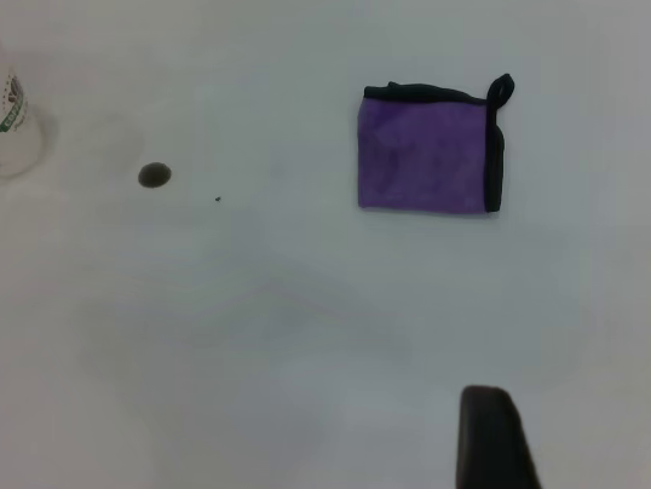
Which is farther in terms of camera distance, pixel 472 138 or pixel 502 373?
pixel 472 138

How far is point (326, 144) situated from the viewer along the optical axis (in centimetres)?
60.8

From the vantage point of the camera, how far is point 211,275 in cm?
55.2

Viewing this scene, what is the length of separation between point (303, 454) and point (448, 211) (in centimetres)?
21.1

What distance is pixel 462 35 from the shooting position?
0.657 meters

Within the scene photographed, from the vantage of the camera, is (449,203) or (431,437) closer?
(431,437)

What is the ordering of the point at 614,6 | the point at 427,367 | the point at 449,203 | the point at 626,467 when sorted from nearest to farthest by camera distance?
the point at 626,467 < the point at 427,367 < the point at 449,203 < the point at 614,6

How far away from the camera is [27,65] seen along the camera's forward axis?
68.8 cm

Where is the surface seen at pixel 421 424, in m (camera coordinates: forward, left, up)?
(0.479, -0.062, -0.117)

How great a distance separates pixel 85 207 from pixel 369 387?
0.275 m

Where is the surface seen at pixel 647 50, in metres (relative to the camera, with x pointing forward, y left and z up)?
(0.628, -0.276, 0.166)

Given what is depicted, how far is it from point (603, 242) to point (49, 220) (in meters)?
0.426

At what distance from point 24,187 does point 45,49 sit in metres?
0.160

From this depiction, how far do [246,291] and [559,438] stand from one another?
23.7 centimetres

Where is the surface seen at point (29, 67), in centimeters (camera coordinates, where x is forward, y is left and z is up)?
(68.7, 27.2, 16.3)

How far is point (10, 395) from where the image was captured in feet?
1.697

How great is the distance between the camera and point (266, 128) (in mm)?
622

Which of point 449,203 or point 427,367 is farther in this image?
point 449,203

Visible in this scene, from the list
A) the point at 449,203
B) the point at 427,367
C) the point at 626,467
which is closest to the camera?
the point at 626,467

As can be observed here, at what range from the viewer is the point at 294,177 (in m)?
0.593

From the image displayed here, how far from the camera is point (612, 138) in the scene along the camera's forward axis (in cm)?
58.3

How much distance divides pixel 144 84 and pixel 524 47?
0.337 metres

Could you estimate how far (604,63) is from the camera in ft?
2.050
